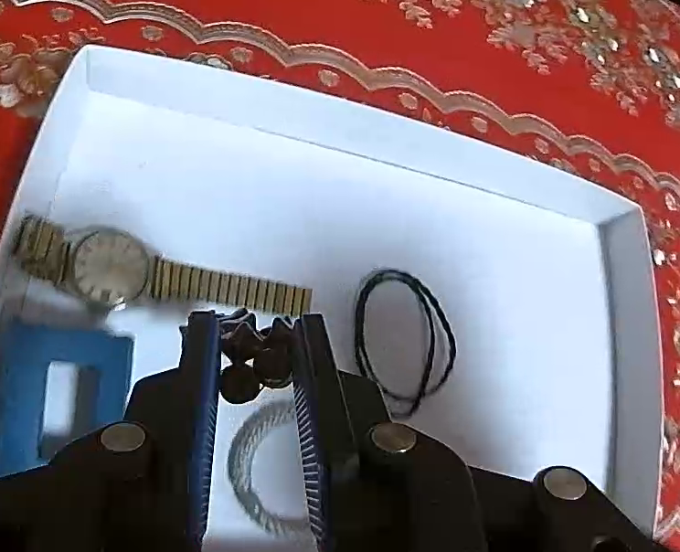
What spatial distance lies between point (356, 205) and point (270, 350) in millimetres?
161

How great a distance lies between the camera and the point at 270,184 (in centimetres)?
26.4

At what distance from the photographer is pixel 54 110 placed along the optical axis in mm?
203

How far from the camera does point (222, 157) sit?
0.26 metres

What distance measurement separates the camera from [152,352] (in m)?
0.22

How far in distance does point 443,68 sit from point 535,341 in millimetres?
177

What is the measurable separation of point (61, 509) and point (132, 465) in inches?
0.50

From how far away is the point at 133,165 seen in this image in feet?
0.79

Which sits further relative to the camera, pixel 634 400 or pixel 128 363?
pixel 634 400

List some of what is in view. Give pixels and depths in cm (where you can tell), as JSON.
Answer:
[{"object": "silver ring bracelet", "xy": [260, 471]}, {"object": "dark metal chain bracelet", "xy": [247, 366]}, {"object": "white tray", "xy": [352, 137], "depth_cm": 27.6}, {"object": "blue holder", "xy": [50, 398]}, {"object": "watch", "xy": [114, 260], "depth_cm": 21.8}]

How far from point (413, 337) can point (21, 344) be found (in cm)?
17.4

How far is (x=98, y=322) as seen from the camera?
21.5 centimetres

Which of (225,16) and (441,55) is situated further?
(441,55)

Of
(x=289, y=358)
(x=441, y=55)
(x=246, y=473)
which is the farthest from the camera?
(x=441, y=55)

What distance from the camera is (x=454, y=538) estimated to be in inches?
2.54

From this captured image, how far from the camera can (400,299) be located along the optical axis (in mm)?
273

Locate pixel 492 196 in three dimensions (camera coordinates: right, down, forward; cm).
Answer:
(8.9, -4.4, 31.7)

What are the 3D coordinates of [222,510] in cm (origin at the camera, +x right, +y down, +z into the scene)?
(-4.5, 9.8, 21.4)
